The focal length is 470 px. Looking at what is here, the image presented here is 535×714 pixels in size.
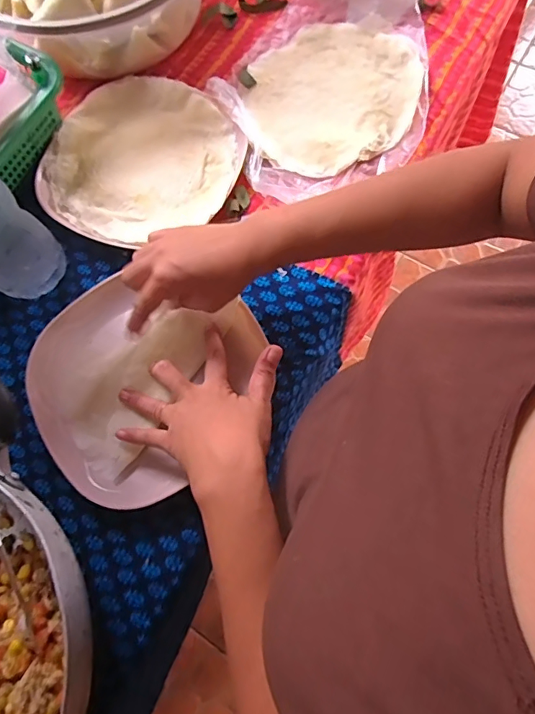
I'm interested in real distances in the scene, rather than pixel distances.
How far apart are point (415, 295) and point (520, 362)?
7.4 cm

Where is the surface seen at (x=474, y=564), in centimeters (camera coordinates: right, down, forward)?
(7.3, 7.3, 17.1)

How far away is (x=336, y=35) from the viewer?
0.55 metres

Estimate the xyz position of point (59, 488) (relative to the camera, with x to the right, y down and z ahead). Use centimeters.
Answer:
(-18.9, 11.8, 44.3)

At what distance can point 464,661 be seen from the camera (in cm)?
15.8

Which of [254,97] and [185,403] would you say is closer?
[185,403]

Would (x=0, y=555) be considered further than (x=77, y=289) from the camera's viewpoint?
No

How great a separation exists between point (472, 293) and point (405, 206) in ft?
0.52

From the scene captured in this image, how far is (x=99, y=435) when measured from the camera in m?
0.45

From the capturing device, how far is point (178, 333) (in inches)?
18.44

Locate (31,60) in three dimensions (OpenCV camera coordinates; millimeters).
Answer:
(-232, -292, 454)

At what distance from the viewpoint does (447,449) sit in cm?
20.1

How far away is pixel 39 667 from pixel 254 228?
0.35 m

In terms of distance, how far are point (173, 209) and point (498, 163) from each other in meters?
0.32

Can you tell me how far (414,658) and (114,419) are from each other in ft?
1.13

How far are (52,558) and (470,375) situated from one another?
11.54 inches

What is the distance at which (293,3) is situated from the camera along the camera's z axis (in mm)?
567

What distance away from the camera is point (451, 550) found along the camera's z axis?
0.18 metres

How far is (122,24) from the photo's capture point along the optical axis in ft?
1.59

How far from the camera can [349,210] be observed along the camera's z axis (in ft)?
1.21

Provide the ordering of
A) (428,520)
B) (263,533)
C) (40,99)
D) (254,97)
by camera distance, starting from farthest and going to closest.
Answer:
(254,97), (40,99), (263,533), (428,520)

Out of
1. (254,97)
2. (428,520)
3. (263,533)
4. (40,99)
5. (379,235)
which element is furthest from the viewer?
(254,97)

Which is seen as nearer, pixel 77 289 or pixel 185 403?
pixel 185 403
